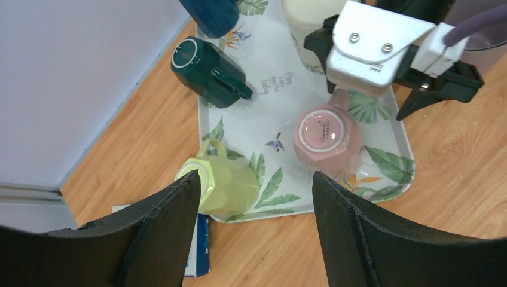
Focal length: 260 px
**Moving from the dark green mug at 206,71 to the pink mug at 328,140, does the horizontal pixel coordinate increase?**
Yes.

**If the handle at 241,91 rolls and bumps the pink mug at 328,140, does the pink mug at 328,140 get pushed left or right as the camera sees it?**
Right.

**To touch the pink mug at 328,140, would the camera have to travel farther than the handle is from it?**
No.

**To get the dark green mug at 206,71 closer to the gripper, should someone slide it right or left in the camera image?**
Right.

